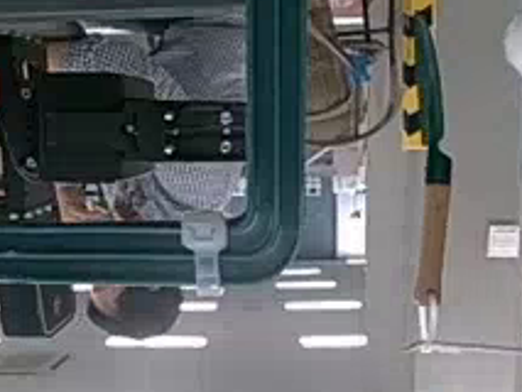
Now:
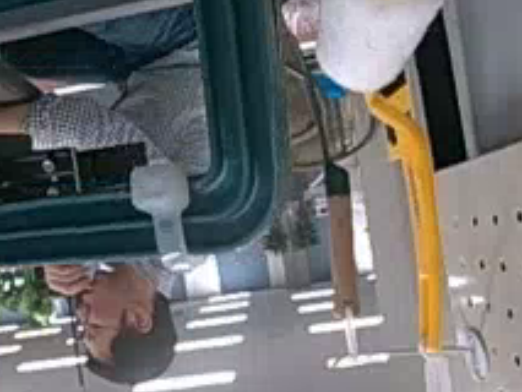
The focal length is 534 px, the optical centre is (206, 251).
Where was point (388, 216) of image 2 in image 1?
[388, 205]
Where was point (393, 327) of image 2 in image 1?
[375, 313]
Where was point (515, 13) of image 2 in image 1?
out of view
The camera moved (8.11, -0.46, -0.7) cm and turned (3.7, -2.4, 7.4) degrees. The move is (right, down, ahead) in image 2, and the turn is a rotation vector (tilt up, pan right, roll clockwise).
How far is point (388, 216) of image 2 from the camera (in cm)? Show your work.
Match in image 1: (388, 205)
Lens distortion: small
With the camera's turn undone = (388, 205) rotated by (-3.7, 2.4, -7.4) degrees = (407, 214)
Parallax in x = 407 − 388 = 19 px
Pixels from centre = 407 − 206 = 201 px
Depth = (focal length × move right − pixels from centre × move ahead) ÷ parallax = (534 × 8.11 − 201 × (-0.7)) ÷ 19 = (4330.74 − (-140.7)) ÷ 19 = 4471.44 ÷ 19 = 235.3 cm
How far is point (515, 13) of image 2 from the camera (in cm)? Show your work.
Match in image 1: out of view, so can't triangulate
Depth by eye ≈ 31.9 cm
